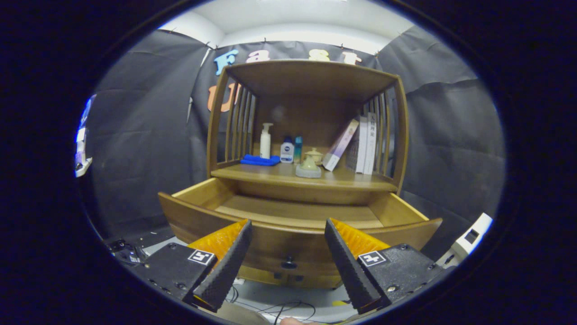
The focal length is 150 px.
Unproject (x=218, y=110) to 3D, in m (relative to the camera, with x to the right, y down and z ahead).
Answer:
(-0.222, -0.184, 0.365)

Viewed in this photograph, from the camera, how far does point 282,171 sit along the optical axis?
0.48 m

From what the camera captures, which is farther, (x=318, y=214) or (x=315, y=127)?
(x=315, y=127)

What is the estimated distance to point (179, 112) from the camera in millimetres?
816

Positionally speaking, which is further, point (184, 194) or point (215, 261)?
point (184, 194)

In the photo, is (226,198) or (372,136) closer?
(226,198)

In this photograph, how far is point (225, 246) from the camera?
3.28 inches

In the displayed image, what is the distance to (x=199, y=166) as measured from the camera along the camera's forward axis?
102.3 cm

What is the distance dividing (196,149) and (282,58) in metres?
1.15

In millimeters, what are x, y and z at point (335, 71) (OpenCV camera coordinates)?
(133, -327, 344)

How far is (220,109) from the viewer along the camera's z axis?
37.2cm

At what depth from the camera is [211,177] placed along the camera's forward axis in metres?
0.37

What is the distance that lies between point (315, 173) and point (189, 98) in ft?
4.10

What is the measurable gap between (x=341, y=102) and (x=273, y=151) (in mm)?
448

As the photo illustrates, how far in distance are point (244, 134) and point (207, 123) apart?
64.8 cm

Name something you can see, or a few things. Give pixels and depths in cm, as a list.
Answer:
- pulled-out drawer [298,216]: 38.6 cm
- tabletop [253,174]: 40.6 cm

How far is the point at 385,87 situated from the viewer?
14.18 inches

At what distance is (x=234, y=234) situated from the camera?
0.10 m
